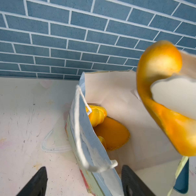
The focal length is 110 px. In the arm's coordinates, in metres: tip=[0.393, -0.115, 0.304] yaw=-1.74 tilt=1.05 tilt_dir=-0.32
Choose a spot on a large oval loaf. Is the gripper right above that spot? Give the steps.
Large oval loaf: pixel (111, 135)
Going straight down, the gripper lands at: (58, 179)
Offset right in the picture ≈ 0.119 m
Offset up in the picture ≈ 0.088 m
Picture right, in the arm's axes = (cos(yaw), sin(yaw)) = (cos(-1.74), sin(-1.74)) = (-0.168, -0.986)
Picture up, in the arm's axes = (-sin(yaw), cos(yaw)) = (0.986, -0.168)
Move = offset right * picture right + offset up * picture up = 0.119 * (-0.168, -0.986) + 0.088 * (0.986, -0.168) = (0.067, -0.132) m
Target = tip + move = (0.393, -0.115) + (0.067, -0.132) = (0.460, -0.247) m
Length of the move = sqrt(0.067^2 + (-0.132)^2) = 0.148 m
Lined up (within 0.02 m)? 0.148 >= 0.02, so no
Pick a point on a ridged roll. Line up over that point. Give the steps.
Ridged roll: pixel (96, 115)
Going straight down, the gripper lands at: (58, 179)
Offset right in the picture ≈ 0.070 m
Offset up in the picture ≈ 0.126 m
Picture right, in the arm's axes = (cos(yaw), sin(yaw)) = (cos(-1.74), sin(-1.74)) = (-0.168, -0.986)
Picture up, in the arm's axes = (-sin(yaw), cos(yaw)) = (0.986, -0.168)
Move = offset right * picture right + offset up * picture up = 0.070 * (-0.168, -0.986) + 0.126 * (0.986, -0.168) = (0.112, -0.090) m
Target = tip + move = (0.393, -0.115) + (0.112, -0.090) = (0.505, -0.205) m
Length of the move = sqrt(0.112^2 + (-0.090)^2) = 0.144 m
Lined up already (within 0.02 m)? 0.144 >= 0.02, so no
